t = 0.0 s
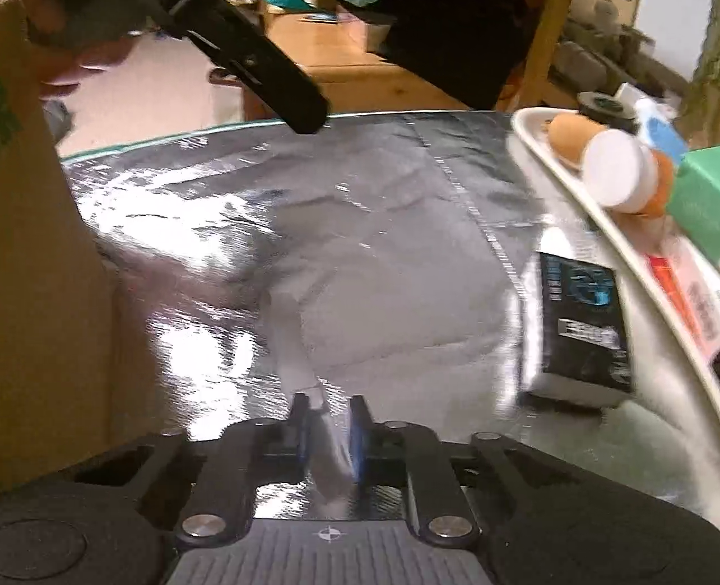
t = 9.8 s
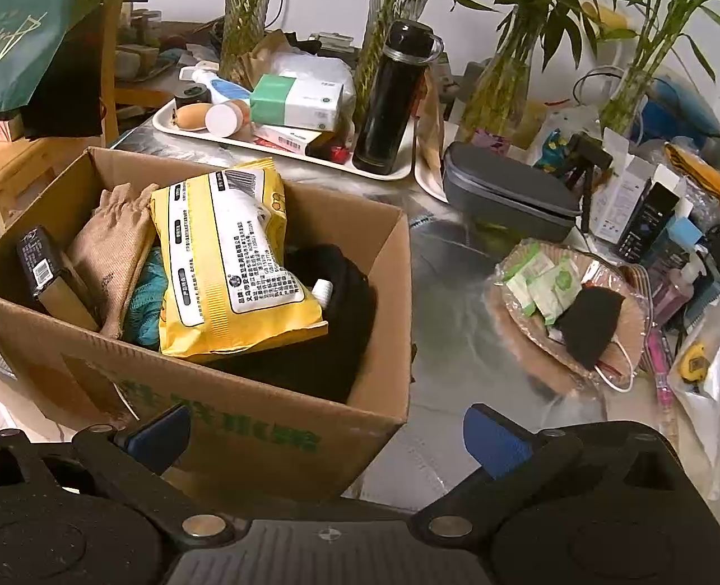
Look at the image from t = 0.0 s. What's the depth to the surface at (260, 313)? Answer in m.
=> Around 0.205 m
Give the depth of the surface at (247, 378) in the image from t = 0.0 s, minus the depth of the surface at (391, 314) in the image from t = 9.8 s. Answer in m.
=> -0.068 m
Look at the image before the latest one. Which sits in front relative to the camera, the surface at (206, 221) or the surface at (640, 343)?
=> The surface at (640, 343)
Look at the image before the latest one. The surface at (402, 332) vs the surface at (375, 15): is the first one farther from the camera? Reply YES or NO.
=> NO
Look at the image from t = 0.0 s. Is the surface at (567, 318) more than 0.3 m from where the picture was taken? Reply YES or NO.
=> NO
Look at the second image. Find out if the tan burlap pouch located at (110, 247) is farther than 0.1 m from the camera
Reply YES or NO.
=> YES
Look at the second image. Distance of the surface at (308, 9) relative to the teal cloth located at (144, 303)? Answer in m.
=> Around 1.157 m
